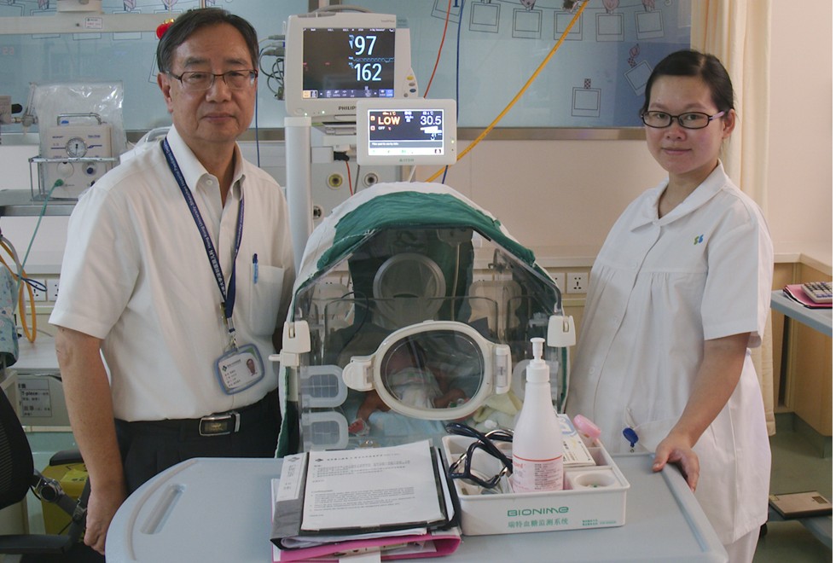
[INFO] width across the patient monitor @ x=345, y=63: 0.30 meters.
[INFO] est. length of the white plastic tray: 0.25 meters.
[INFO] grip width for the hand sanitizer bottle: 0.07 meters.
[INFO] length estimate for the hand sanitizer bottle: 0.23 meters.
